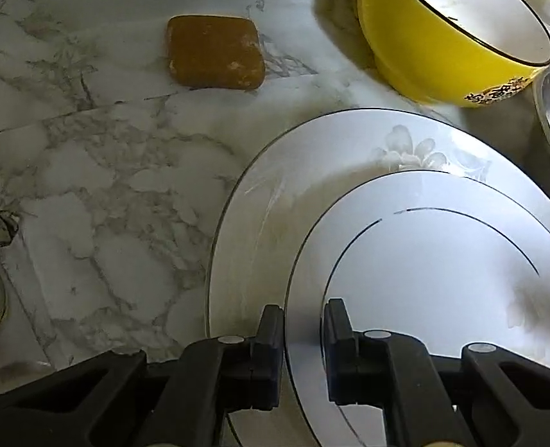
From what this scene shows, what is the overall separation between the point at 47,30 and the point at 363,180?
176 mm

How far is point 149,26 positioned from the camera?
0.796 feet

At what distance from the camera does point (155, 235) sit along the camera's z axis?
19.2 cm

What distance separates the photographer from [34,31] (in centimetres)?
21.2

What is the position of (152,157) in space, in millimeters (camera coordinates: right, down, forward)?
(-55, -29, 210)

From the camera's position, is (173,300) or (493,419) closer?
(493,419)

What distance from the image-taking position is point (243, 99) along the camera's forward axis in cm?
24.3

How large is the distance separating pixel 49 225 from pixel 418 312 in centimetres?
15.0

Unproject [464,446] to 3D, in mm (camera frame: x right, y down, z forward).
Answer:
(27, 33, 61)

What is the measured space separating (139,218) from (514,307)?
167mm

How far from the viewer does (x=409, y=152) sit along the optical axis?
21.4cm

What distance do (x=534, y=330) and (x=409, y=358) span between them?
0.14m

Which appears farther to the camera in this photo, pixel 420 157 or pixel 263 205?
pixel 420 157

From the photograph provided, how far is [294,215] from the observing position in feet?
0.58

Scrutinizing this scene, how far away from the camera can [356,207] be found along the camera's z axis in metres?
0.19

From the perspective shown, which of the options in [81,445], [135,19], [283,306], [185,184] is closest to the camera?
[81,445]

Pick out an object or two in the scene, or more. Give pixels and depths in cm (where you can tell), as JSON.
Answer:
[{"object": "yellow bowl", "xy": [451, 22]}, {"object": "brown soap bar", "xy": [214, 51], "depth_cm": 23.7}, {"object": "thin dark ring", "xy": [445, 266]}, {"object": "larger white plate", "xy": [310, 170], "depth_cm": 18.7}]

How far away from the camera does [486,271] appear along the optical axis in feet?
0.66
